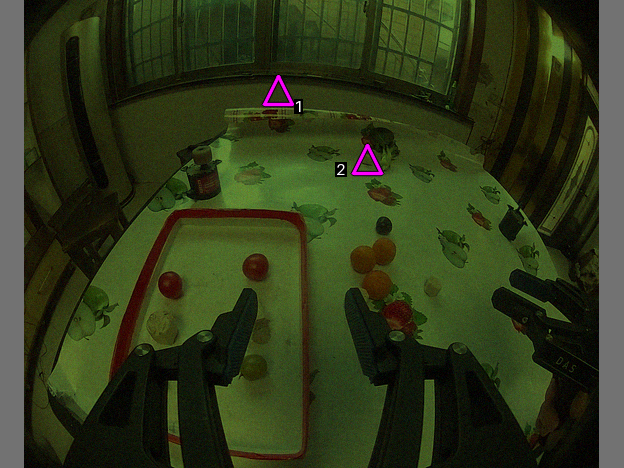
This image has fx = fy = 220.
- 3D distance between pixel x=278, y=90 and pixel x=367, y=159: 964 mm
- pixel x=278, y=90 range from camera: 1107 mm
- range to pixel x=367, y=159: 486 mm
